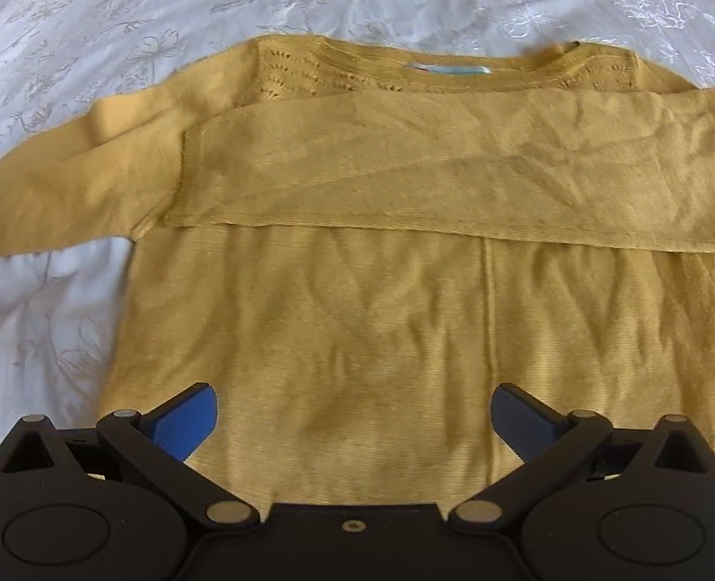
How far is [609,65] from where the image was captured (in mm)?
236

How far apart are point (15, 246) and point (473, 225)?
1.027 feet

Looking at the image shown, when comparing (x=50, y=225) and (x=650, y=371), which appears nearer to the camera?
(x=650, y=371)

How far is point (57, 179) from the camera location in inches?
9.69

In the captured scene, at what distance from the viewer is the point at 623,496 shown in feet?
0.173

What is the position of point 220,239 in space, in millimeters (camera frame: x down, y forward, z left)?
(-28, 220, 74)

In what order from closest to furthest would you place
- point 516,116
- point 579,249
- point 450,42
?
point 579,249, point 516,116, point 450,42

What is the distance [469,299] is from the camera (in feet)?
0.621

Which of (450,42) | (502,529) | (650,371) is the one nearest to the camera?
(502,529)

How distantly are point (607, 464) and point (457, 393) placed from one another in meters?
0.098

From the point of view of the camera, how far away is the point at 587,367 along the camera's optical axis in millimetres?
168

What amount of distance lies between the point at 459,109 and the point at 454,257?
0.099m

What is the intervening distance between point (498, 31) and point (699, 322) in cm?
24.1

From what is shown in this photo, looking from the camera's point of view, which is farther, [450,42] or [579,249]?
[450,42]

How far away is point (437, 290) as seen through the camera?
193 mm

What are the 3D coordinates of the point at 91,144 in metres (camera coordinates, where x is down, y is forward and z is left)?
(-0.107, 0.253, 0.195)

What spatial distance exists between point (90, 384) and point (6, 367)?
0.286 feet

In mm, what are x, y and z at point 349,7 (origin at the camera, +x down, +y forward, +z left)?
(-228, 287, 7)

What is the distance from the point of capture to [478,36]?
26.1 cm

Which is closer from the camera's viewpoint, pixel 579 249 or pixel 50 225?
pixel 579 249

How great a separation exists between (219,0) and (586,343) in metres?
0.410

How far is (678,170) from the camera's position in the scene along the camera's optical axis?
20.1 centimetres

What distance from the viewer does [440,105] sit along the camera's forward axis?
23.3 cm
